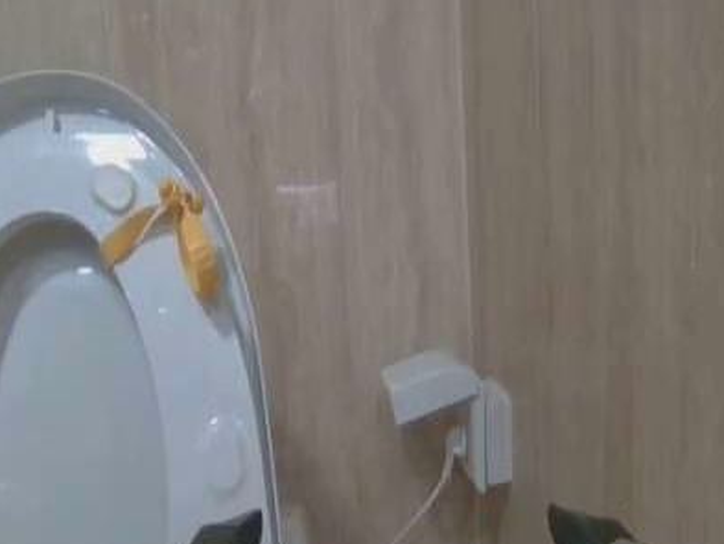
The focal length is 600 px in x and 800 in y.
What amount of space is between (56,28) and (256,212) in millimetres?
291

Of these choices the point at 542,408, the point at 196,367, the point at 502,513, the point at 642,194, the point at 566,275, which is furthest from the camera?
the point at 502,513

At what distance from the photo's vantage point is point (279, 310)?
77.2 centimetres

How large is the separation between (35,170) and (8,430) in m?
0.171

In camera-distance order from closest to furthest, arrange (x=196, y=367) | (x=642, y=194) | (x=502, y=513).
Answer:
(x=642, y=194), (x=196, y=367), (x=502, y=513)

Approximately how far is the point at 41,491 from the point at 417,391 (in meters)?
0.395

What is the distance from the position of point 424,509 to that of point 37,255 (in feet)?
1.650

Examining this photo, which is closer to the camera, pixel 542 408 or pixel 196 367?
pixel 196 367

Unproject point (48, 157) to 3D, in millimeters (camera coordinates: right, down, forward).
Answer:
(-273, -74, 533)

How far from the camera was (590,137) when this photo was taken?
494 mm

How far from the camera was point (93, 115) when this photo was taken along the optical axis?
562 millimetres

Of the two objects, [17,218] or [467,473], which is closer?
[17,218]

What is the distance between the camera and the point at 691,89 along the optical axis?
1.202 ft

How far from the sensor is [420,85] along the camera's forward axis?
0.796m

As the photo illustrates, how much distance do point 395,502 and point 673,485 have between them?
425 millimetres

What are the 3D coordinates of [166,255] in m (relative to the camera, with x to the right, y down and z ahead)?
(-0.164, -0.010, 0.508)

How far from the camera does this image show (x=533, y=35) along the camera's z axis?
59.8cm

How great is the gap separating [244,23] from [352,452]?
436 millimetres

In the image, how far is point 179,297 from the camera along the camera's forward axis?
50.3 cm

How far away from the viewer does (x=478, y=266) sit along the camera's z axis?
2.589ft

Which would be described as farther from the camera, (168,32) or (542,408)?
(168,32)

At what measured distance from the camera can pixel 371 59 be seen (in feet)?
2.597

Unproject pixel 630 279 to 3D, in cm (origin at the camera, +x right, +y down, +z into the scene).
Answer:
(20.7, 0.4, 44.4)
